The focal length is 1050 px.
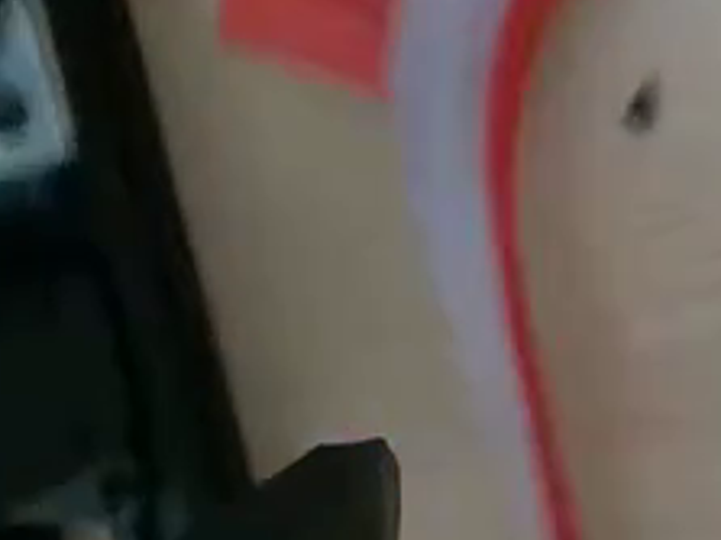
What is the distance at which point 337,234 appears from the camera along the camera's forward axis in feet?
0.647

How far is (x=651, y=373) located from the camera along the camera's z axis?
175 millimetres

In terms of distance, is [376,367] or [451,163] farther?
[376,367]

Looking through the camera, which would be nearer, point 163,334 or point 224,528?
point 224,528

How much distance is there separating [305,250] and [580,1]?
0.071 metres

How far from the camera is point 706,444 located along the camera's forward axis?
0.174 meters

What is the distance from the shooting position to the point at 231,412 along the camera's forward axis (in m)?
0.216

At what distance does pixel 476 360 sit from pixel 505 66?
0.052m

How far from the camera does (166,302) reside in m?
0.183

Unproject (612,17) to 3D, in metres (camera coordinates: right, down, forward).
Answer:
(0.040, -0.040, 0.162)

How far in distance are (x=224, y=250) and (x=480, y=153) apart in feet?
0.216

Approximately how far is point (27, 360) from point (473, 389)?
0.235 ft

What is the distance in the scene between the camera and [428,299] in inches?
7.53

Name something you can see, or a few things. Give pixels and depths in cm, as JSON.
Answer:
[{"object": "red brush", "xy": [502, 163], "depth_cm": 16.5}]

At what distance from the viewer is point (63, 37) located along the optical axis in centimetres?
19.2

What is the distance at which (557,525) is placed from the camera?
0.182 m

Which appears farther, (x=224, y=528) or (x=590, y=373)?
(x=590, y=373)

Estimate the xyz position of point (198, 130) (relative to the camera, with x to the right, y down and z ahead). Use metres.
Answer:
(-0.030, -0.026, 0.205)
